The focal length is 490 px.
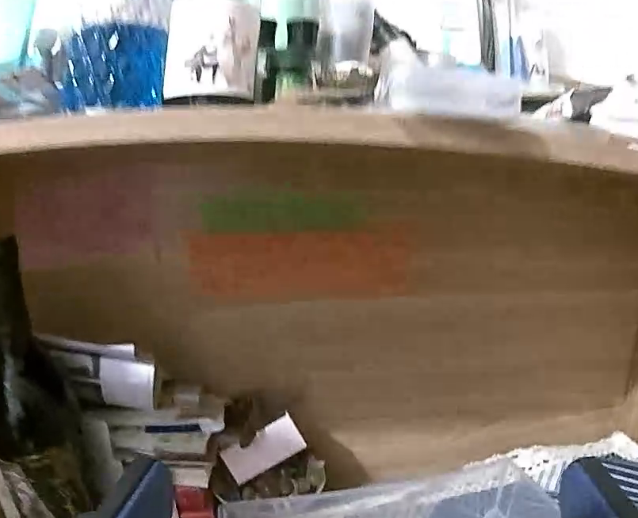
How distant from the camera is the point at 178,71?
0.774ft

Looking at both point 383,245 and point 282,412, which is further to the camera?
point 383,245

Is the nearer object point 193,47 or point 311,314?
point 193,47

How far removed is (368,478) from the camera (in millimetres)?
495

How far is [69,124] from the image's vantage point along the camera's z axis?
199 mm

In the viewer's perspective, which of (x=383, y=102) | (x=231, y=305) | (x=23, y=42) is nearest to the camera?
(x=383, y=102)

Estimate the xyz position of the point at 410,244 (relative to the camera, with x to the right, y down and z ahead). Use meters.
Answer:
(0.086, -0.015, 0.459)

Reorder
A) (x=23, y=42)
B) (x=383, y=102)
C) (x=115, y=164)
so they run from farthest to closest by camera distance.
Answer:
1. (x=115, y=164)
2. (x=23, y=42)
3. (x=383, y=102)

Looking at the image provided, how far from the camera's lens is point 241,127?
0.213 metres

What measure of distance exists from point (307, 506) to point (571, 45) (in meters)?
0.549

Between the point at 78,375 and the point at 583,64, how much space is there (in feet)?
1.925

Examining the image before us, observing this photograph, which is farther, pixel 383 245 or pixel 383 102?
pixel 383 245

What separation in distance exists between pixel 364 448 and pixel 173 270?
27.0cm

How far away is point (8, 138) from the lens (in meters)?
0.196

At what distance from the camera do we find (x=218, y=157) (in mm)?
420

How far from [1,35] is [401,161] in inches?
14.13

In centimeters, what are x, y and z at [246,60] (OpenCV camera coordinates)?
(-4.0, -10.7, 24.6)

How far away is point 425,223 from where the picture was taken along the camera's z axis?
45.8 centimetres

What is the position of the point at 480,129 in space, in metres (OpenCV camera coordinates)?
(0.078, -0.066, 0.227)

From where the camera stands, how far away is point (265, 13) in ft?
1.097

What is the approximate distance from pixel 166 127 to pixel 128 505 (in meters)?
0.166

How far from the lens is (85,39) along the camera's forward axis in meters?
0.227

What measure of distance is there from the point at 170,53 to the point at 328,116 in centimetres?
9.9
